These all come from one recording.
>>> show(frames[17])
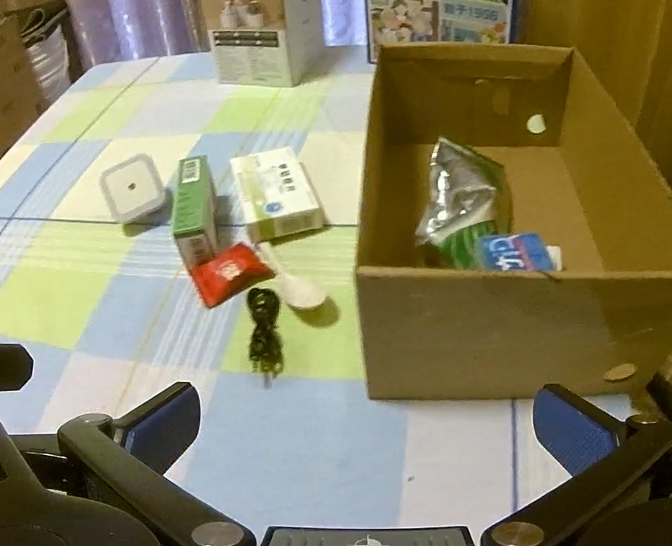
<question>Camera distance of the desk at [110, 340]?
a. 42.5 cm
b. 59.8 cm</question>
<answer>a.</answer>
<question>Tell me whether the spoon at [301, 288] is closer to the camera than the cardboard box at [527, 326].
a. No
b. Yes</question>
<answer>a.</answer>
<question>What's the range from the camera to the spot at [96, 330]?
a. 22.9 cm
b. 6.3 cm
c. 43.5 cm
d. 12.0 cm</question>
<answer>c.</answer>
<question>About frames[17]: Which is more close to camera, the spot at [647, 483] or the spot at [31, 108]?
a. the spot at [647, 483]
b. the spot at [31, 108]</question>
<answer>a.</answer>
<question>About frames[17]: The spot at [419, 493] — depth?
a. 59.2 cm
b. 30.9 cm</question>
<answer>b.</answer>
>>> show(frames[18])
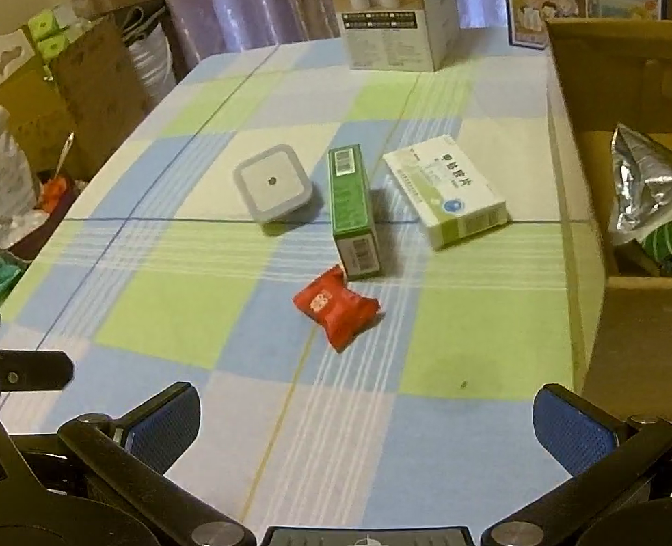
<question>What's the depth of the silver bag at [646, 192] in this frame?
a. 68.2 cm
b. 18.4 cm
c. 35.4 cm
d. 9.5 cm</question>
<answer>c.</answer>
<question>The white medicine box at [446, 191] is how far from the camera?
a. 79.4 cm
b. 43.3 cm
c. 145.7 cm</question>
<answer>b.</answer>
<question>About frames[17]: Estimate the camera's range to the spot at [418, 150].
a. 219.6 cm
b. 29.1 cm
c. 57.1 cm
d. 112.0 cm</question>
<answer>c.</answer>
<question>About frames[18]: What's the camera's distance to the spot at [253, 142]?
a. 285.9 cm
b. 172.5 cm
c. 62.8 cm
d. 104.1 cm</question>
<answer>c.</answer>
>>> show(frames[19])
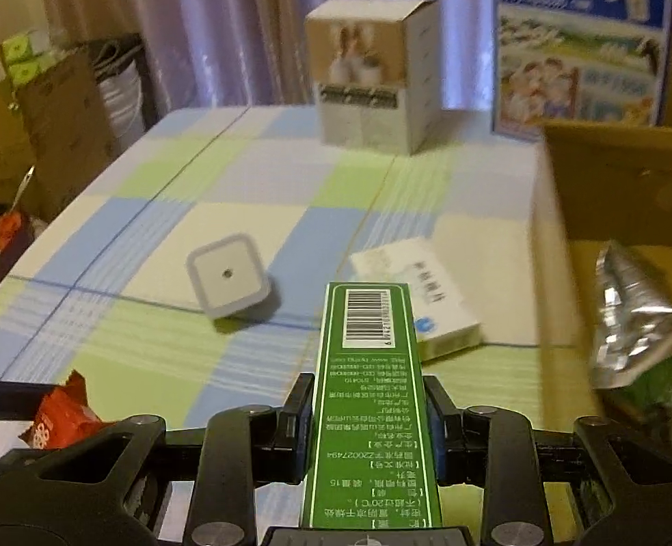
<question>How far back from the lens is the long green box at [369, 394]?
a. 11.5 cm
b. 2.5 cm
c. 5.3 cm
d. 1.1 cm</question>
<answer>a.</answer>
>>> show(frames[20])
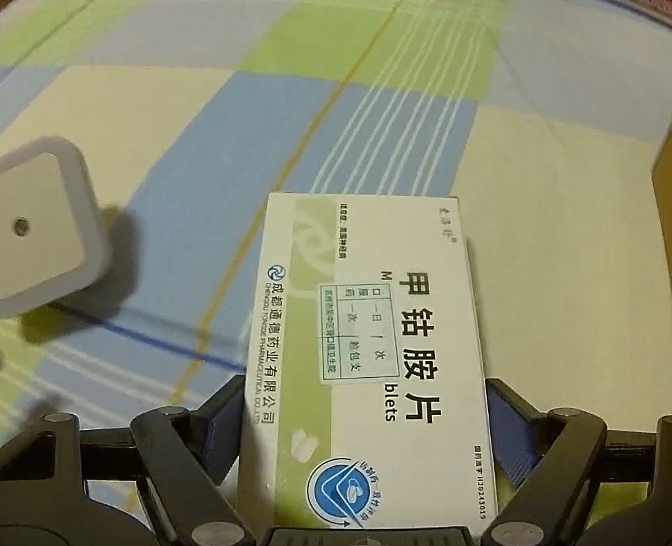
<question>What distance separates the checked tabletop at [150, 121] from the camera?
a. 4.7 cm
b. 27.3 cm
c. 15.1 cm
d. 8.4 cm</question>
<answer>b.</answer>
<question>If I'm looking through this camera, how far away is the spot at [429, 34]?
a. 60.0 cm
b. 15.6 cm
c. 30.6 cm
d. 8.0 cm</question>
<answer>c.</answer>
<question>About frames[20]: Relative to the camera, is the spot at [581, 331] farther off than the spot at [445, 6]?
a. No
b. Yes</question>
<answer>a.</answer>
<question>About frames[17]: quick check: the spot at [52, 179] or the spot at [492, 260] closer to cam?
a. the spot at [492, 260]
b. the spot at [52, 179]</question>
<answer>a.</answer>
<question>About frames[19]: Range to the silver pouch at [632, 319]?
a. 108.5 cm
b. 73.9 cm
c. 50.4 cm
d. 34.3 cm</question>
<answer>d.</answer>
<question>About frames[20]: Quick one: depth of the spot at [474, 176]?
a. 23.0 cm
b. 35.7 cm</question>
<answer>a.</answer>
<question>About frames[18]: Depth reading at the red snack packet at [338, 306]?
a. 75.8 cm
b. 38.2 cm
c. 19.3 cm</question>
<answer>b.</answer>
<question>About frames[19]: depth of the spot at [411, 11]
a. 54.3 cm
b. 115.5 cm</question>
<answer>a.</answer>
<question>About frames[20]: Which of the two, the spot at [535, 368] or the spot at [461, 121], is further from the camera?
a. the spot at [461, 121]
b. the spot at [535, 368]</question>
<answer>a.</answer>
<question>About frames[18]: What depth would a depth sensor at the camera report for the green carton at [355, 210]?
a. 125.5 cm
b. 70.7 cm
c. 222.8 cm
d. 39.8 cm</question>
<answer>d.</answer>
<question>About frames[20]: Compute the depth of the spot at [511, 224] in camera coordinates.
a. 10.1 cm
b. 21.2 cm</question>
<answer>b.</answer>
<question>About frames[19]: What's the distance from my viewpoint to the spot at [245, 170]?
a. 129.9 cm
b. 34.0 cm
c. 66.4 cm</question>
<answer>c.</answer>
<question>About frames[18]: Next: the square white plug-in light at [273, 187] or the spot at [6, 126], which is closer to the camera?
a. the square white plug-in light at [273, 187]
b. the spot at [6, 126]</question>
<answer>a.</answer>
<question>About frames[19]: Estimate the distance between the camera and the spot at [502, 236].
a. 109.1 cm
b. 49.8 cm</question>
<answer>b.</answer>
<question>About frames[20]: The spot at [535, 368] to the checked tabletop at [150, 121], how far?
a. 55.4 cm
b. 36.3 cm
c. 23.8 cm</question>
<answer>c.</answer>
